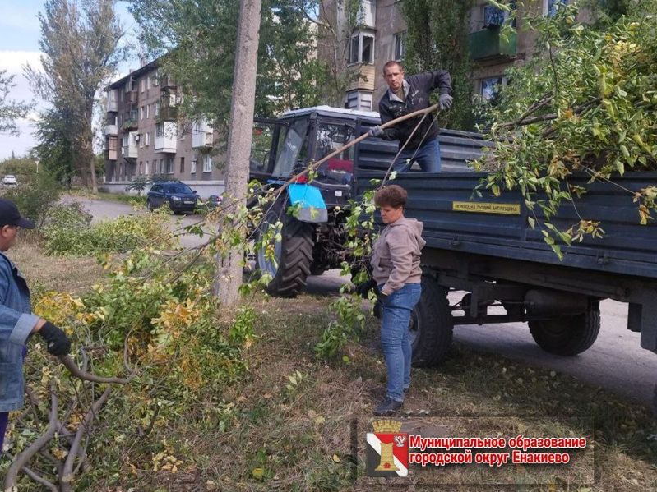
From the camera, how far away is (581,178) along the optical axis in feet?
12.9

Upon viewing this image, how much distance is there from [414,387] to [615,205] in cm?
205

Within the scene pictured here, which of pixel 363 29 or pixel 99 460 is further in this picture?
pixel 363 29

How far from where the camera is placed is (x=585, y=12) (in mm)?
17520

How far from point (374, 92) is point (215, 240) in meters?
24.6

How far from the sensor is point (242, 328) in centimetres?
508

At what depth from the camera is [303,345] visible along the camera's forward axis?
575 cm

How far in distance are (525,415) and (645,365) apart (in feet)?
7.87

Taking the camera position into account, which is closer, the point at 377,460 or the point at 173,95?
the point at 377,460

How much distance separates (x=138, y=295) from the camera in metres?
4.91

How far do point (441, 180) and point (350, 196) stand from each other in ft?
6.68

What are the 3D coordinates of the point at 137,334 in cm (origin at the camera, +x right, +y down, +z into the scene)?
(-148, 69, 500)

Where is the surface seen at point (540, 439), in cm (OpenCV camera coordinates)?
(126, 115, 384)

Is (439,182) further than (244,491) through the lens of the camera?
Yes

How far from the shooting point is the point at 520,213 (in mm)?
4325

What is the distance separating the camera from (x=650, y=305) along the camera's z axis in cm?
365

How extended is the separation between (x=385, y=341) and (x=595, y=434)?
1.45 metres

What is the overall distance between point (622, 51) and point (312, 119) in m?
4.50

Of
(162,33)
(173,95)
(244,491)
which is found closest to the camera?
(244,491)

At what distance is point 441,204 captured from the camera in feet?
16.7

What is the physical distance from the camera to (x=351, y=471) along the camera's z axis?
3.64m

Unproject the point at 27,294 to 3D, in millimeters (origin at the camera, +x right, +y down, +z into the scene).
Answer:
(-1539, 248, 3294)

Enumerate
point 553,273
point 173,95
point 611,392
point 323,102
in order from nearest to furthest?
point 553,273
point 611,392
point 323,102
point 173,95
